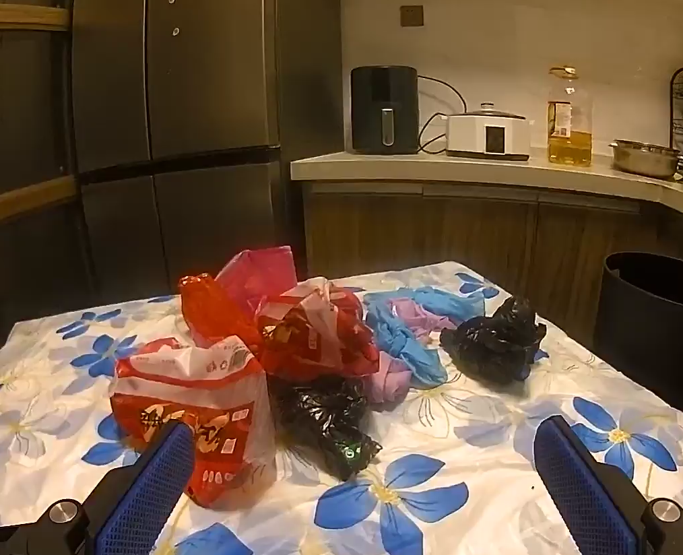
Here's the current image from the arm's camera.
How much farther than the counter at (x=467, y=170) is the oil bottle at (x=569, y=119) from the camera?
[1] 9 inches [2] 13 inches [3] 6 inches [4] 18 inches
3
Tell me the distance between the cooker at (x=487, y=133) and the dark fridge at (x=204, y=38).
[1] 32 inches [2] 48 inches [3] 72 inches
1
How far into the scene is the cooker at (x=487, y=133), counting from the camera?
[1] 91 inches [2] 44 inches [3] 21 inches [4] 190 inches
2
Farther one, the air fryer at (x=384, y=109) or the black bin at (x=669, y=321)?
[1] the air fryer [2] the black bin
1
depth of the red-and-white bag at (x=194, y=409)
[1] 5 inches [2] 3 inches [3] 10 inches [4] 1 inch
3
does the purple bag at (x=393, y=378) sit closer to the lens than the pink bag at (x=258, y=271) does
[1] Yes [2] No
1
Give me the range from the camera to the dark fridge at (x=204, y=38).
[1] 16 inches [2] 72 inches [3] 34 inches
3
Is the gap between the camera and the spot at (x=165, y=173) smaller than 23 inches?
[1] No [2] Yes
1
